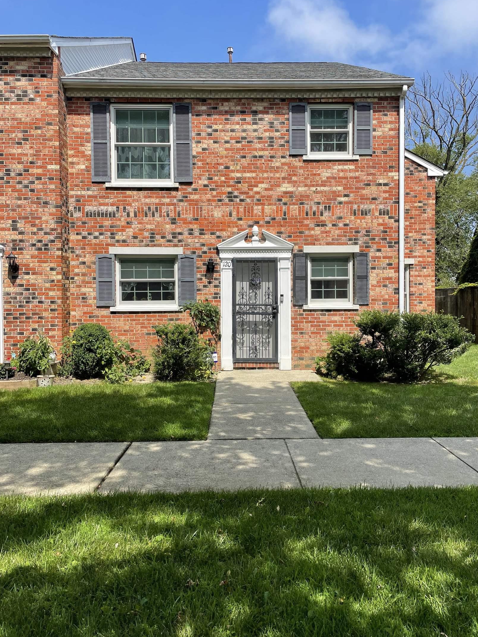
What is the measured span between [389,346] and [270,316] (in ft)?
8.88

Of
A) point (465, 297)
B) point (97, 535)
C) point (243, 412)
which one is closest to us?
point (97, 535)

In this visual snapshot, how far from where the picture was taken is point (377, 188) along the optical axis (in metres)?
10.1

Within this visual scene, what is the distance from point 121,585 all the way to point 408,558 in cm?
169

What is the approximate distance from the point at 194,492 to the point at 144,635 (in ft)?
5.12

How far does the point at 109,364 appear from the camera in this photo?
938 cm

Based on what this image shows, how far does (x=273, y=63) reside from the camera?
42.0ft

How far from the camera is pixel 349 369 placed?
9.00m

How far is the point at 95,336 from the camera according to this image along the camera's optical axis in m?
9.20

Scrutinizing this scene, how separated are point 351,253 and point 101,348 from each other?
5792 millimetres

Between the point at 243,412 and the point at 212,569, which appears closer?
the point at 212,569

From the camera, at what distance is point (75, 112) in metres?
9.84

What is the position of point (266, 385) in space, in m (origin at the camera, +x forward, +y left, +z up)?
(8.49, -0.50, -1.24)

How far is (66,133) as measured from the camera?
9820mm

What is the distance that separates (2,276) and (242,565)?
853 cm

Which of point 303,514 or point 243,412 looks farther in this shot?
point 243,412

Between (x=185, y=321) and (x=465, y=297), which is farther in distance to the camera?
(x=465, y=297)

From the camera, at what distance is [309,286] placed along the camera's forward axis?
33.6 feet

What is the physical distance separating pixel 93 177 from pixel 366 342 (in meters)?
6.80

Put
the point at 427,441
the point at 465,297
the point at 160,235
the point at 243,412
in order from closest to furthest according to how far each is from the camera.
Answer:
the point at 427,441 < the point at 243,412 < the point at 160,235 < the point at 465,297

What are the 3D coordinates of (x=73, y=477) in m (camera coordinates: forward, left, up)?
(4.15, 1.50, -1.44)

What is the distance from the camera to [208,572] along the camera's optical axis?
2.66 m

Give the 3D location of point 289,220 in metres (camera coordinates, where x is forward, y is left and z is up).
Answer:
(10.11, -1.13, 2.18)
